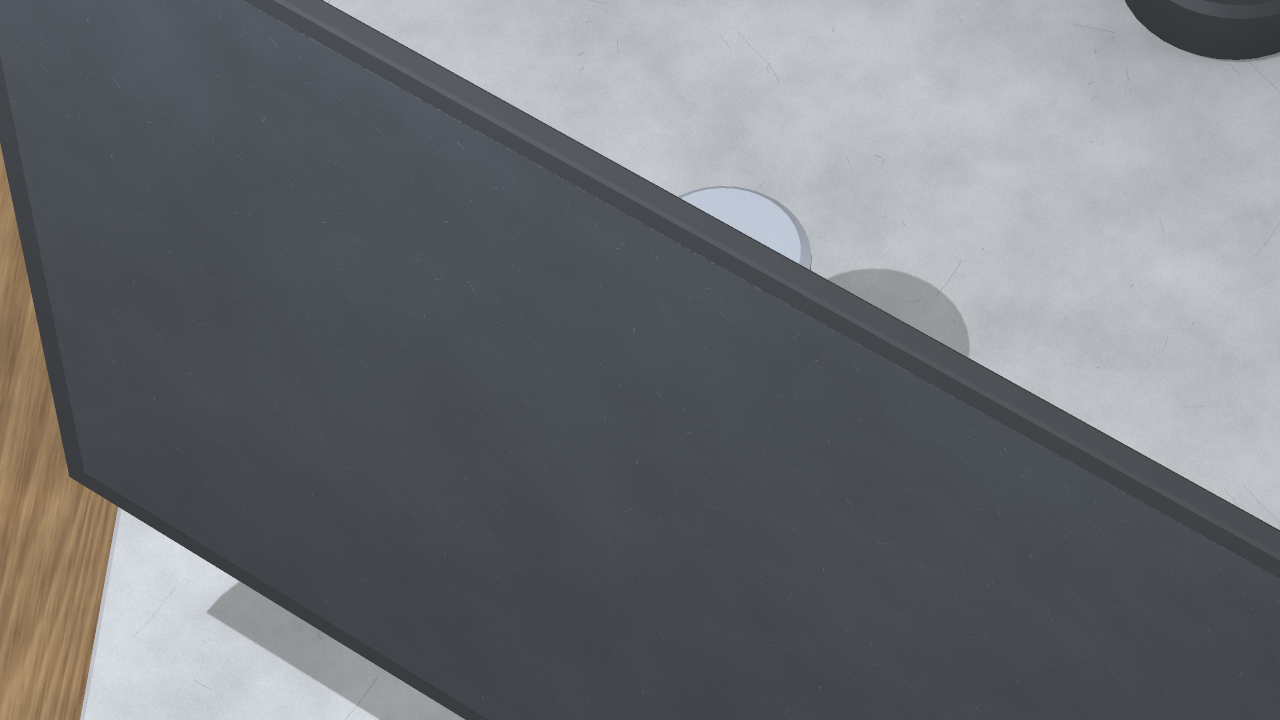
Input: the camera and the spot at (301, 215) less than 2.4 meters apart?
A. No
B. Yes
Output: B
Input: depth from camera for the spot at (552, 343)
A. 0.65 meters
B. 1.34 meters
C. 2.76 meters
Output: B
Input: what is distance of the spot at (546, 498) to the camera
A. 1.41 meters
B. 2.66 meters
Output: A
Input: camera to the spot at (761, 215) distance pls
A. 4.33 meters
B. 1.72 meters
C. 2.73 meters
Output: B
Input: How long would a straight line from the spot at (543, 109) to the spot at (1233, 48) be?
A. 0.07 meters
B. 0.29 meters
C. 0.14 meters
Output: B
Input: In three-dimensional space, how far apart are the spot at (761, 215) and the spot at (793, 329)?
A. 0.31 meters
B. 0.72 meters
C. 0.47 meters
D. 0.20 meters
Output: C
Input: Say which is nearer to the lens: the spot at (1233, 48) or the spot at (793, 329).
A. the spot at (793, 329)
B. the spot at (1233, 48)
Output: A
